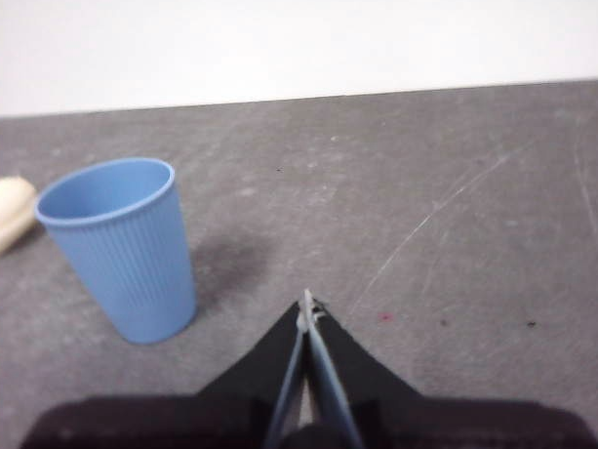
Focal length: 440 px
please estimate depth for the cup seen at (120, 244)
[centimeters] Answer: 24.8 centimeters.
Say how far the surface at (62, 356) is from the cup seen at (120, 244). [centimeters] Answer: 11.6 centimeters.
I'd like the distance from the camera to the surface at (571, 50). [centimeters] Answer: 62.2 centimeters.
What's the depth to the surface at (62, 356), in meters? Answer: 0.306 meters.
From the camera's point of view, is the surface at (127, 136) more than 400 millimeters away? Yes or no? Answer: Yes.
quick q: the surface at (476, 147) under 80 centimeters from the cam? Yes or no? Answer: Yes.
